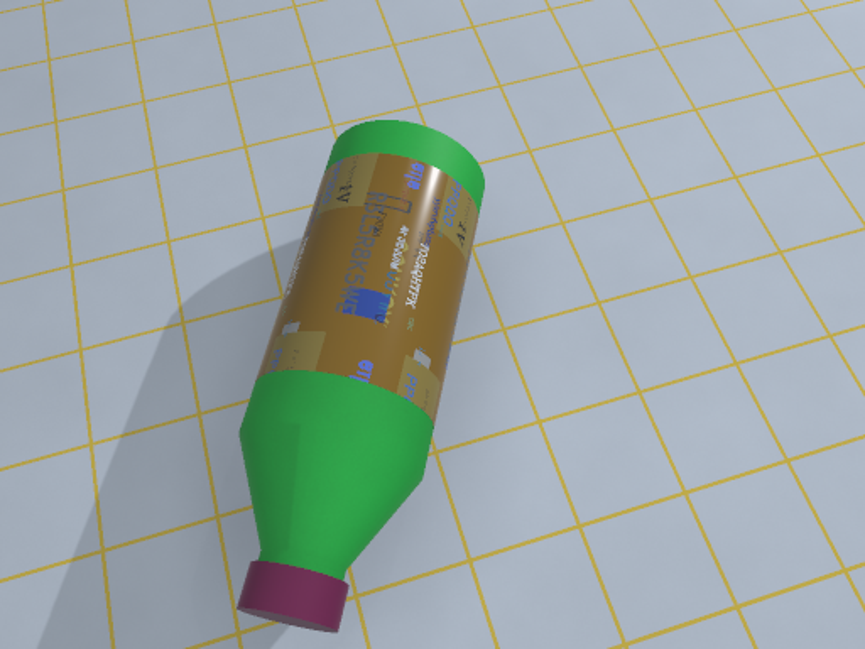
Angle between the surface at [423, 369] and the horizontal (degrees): 55°
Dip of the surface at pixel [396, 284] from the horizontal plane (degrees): 22°
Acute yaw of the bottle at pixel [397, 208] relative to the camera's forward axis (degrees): 13°
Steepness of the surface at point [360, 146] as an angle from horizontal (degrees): 27°
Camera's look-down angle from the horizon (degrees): 63°
